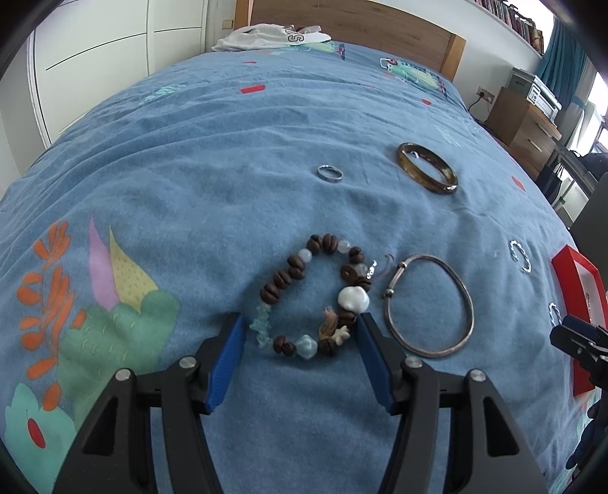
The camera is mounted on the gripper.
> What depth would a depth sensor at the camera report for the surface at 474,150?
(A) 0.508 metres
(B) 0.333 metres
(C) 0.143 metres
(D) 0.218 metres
(B) 0.333 metres
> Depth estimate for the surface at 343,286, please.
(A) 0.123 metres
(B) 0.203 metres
(A) 0.123 metres
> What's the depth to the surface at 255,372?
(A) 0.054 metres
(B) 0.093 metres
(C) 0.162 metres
(B) 0.093 metres
